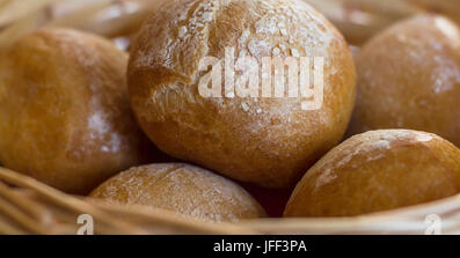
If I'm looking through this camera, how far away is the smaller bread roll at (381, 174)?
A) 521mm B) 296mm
B
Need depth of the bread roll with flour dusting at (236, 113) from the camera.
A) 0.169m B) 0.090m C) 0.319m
C
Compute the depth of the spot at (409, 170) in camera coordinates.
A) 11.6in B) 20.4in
A
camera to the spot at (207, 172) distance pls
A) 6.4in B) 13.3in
B
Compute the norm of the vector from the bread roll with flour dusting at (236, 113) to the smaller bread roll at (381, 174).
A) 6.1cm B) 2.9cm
A
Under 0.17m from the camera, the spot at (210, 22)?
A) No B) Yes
A
